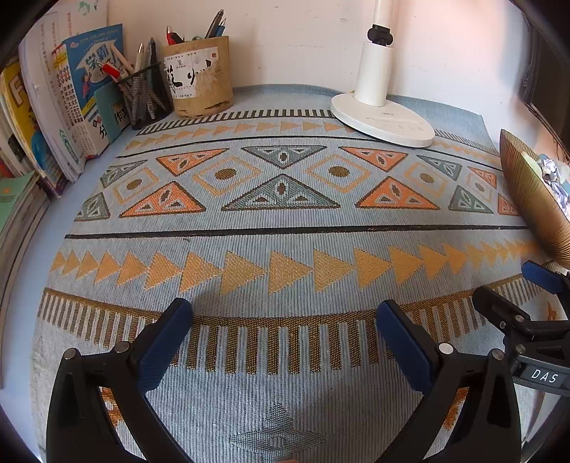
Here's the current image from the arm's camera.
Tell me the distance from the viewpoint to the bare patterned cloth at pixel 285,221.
Around 6.0 in.
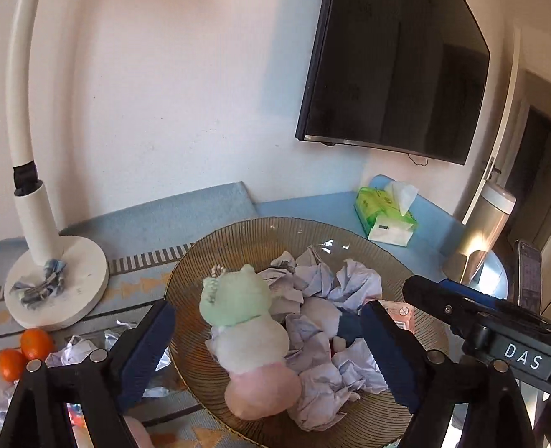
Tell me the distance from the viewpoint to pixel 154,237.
Around 13.8 in.
